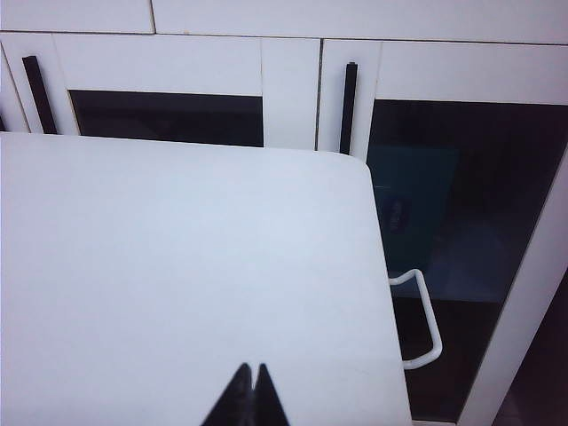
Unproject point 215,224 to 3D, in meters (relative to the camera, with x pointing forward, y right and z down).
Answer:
(0.347, -0.064, 0.011)

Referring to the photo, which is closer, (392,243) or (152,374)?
(152,374)

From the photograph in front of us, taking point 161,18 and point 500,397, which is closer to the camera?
point 161,18

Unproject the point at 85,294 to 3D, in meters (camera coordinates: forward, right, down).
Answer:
(0.273, -0.137, 0.055)

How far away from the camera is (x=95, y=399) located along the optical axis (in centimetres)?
20.7

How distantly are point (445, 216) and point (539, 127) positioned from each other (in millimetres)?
173

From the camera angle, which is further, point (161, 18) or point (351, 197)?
point (161, 18)

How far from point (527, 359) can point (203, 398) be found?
780 millimetres

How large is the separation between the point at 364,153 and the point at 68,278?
1.288 feet

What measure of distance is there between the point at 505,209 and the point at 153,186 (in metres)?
0.503

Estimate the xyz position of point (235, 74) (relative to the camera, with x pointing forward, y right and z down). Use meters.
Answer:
(0.508, -0.067, -0.173)

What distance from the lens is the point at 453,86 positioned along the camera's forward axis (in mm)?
499

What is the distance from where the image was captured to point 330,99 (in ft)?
1.696

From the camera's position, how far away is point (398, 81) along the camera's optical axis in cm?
50.0

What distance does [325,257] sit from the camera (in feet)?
1.017

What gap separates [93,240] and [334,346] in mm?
209

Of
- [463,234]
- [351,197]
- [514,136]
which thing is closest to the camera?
[351,197]

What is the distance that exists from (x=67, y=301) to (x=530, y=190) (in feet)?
1.931

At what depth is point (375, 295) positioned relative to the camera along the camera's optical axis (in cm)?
27.4

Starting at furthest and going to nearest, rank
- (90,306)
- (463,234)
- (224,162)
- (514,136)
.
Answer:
1. (463,234)
2. (514,136)
3. (224,162)
4. (90,306)

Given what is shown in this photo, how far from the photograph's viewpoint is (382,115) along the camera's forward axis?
20.98 inches

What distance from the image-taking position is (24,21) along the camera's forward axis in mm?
490

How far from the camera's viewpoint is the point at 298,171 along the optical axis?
44.0 centimetres
